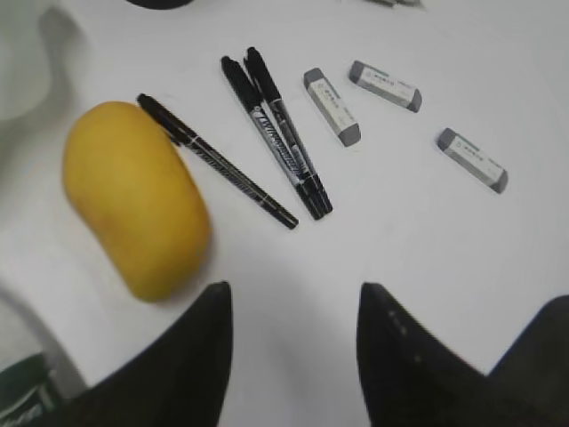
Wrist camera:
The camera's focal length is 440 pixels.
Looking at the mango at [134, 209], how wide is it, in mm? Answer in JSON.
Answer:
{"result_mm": 62}
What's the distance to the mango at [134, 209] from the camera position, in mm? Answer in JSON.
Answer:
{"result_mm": 226}
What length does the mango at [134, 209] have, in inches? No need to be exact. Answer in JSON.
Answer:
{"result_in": 4}
